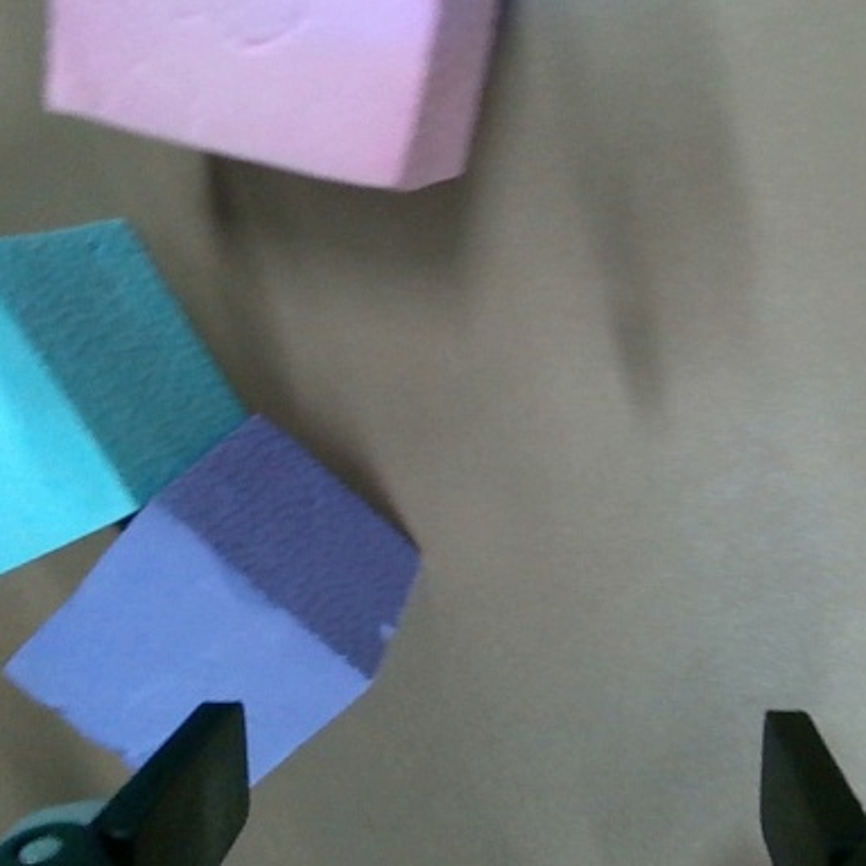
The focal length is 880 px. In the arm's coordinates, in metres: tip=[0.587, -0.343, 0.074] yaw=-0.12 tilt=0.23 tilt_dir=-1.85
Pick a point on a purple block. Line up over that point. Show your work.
Purple block: at (218, 607)
Spot straight below the gripper: (533, 559)
Gap right in the image ≈ -0.063 m
Gap up in the image ≈ 0.019 m (measured in the arm's xy plane; from this camera angle, the point appears below the landing spot)
Image right, in the arm's axes = (cos(yaw), sin(yaw)) = (cos(-0.12), sin(-0.12)) = (0.993, -0.120)
Image up, in the arm's axes = (-sin(yaw), cos(yaw)) = (0.120, 0.993)
Move = gap right * image right + gap up * image up = -0.063 * (0.993, -0.120) + 0.019 * (0.120, 0.993) = (-0.060, 0.026) m
Target = tip + move = (0.587, -0.343) + (-0.060, 0.026) = (0.527, -0.317) m
Distance to move = sqrt((-0.060)^2 + 0.026^2) = 0.065 m
Lined up already (within 0.02 m)? 0.065 >= 0.02, so no
